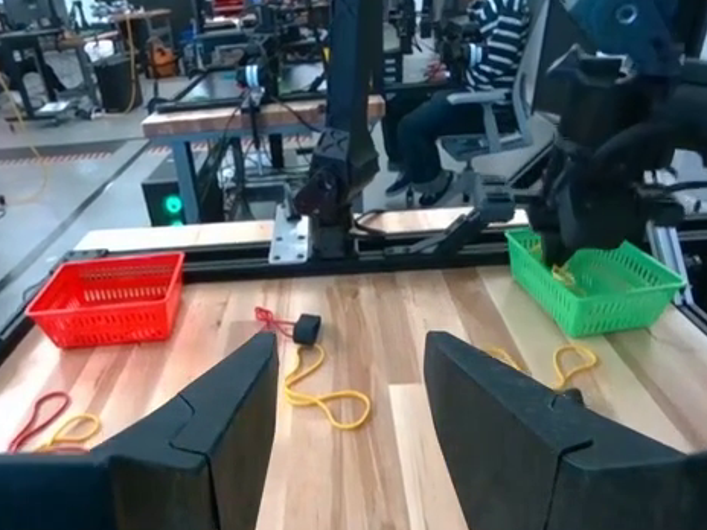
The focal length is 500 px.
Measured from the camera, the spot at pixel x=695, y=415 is 0.420 m away.
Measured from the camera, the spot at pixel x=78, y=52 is 5.118 m away.
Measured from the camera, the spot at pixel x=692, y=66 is 0.389 m away.
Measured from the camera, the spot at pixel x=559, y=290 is 0.500 m away.
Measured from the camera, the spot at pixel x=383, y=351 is 0.502 m away.
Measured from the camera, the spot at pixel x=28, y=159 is 4.211 m away.
